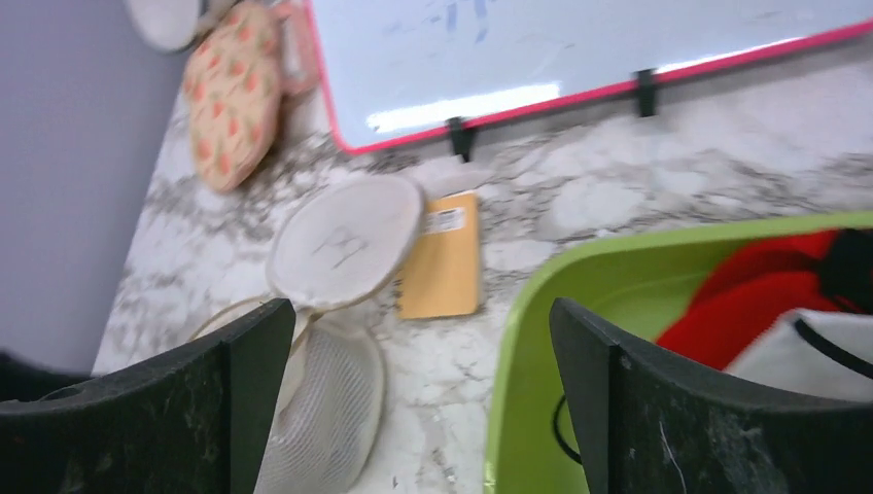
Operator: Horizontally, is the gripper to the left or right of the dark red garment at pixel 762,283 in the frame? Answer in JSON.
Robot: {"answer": "left"}
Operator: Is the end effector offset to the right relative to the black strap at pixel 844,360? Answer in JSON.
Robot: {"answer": false}
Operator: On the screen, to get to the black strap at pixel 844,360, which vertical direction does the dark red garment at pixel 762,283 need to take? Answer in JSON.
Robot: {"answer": "down"}
